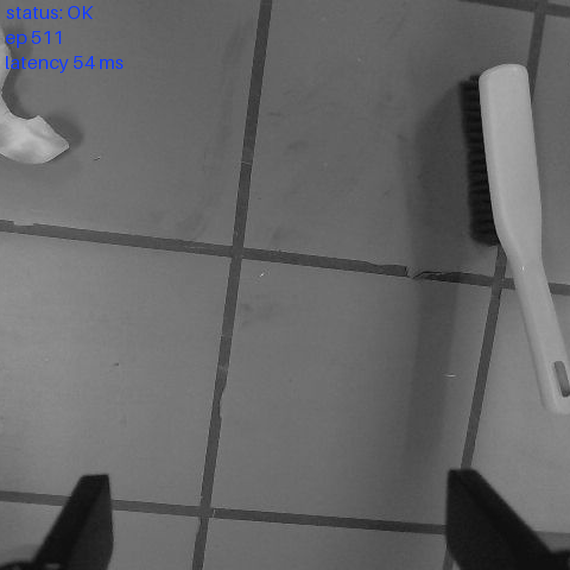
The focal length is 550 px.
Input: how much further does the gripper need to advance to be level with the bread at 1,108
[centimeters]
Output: It's 29.5 centimetres.
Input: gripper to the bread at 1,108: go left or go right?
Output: For the bread at 1,108, it's left.
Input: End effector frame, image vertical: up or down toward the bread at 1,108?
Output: The gripper should go up.
